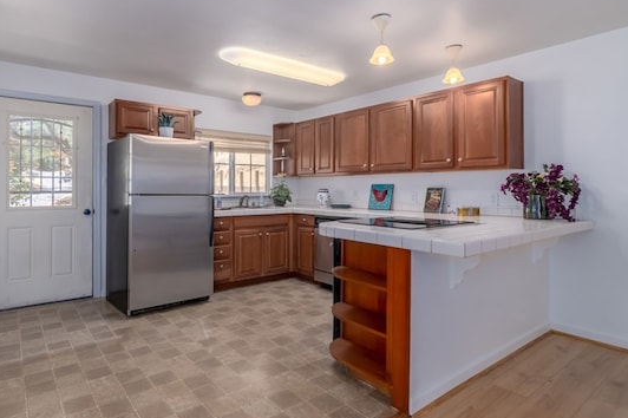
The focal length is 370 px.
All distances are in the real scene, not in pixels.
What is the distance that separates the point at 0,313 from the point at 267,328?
2562 millimetres

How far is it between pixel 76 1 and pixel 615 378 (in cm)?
408

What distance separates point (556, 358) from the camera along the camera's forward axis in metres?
2.56

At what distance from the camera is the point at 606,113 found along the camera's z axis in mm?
2753

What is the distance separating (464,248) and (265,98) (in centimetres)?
385

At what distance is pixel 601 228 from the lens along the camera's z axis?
280cm

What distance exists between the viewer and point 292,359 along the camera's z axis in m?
2.51

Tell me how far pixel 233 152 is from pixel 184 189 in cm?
152

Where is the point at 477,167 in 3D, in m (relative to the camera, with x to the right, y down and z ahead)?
(1.42, -0.36, 3.24)

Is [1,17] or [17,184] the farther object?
[17,184]

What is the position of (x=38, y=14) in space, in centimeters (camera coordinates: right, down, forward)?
(-184, -130, 254)

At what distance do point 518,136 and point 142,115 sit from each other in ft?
12.0

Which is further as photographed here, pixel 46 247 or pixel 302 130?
pixel 302 130

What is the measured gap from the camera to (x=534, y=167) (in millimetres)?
3154

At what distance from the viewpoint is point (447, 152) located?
135 inches

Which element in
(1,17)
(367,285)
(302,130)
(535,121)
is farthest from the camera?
(302,130)

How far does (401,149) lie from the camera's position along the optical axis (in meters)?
3.85

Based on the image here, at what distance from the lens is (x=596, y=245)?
2.83 meters

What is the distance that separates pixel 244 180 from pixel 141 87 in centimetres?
168

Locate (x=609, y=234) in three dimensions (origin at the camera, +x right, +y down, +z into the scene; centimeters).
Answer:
(220, 19, 276)

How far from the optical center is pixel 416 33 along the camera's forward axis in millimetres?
2786

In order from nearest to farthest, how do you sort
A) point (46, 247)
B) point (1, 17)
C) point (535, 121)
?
point (1, 17) < point (535, 121) < point (46, 247)

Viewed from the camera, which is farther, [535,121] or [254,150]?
[254,150]
